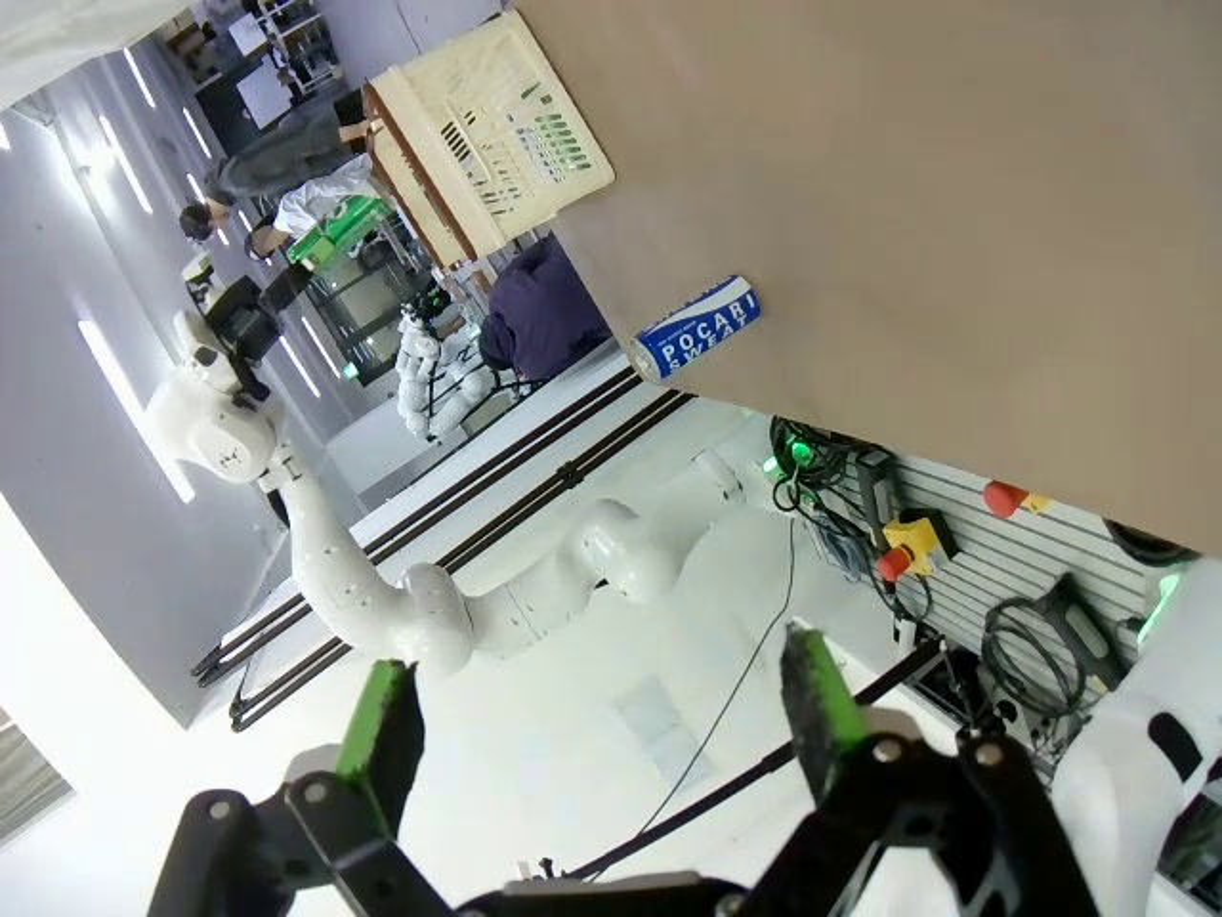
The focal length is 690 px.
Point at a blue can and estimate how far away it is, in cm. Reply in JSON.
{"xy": [699, 329], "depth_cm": 66.1}
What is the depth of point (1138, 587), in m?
0.538
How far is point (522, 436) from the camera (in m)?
1.744
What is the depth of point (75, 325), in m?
2.709
